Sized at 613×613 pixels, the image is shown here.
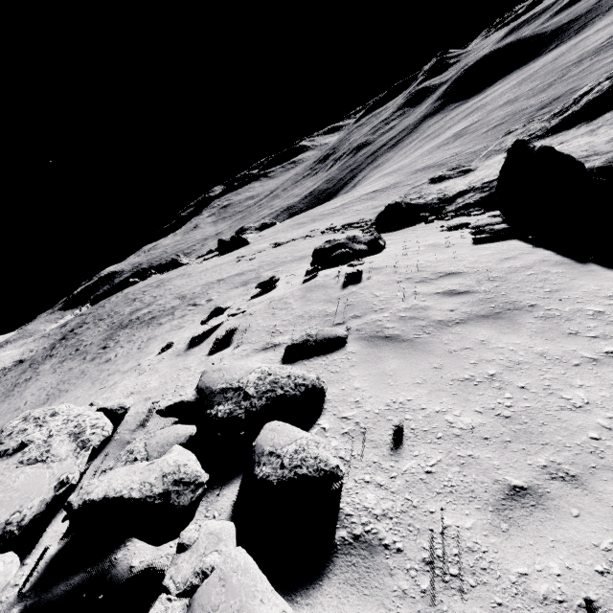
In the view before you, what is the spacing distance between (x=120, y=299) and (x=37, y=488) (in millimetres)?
50234

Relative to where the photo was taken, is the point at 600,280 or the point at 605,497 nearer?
the point at 605,497

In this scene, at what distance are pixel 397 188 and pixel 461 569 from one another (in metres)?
50.7

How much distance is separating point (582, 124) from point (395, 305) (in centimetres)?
3418

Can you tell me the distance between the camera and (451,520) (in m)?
2.44

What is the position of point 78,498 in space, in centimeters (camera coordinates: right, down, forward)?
(-212, 178, 284)

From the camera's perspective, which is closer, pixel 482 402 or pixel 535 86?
pixel 482 402

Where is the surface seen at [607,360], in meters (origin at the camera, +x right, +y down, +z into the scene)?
(3.45, 0.62, 3.51)

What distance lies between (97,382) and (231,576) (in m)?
12.9

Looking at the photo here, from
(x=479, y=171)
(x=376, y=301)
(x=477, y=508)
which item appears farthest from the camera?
(x=479, y=171)

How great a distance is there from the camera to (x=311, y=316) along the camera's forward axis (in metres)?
7.17

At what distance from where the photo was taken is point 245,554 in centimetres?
222

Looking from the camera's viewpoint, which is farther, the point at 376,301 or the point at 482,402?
the point at 376,301

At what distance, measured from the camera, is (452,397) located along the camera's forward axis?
3.57 meters

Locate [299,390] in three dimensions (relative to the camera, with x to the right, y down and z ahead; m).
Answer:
(-0.09, 1.09, 3.99)

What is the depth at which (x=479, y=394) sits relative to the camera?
3516 millimetres

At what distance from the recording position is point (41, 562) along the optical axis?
2.96 m

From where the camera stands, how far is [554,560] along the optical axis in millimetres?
2061

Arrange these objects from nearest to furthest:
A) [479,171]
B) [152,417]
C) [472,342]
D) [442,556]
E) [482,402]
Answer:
[442,556] → [482,402] → [472,342] → [152,417] → [479,171]

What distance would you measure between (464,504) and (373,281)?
5750 millimetres

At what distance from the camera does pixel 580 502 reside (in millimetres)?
2316

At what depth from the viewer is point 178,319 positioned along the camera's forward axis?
57.9 feet

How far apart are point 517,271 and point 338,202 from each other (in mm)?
56249
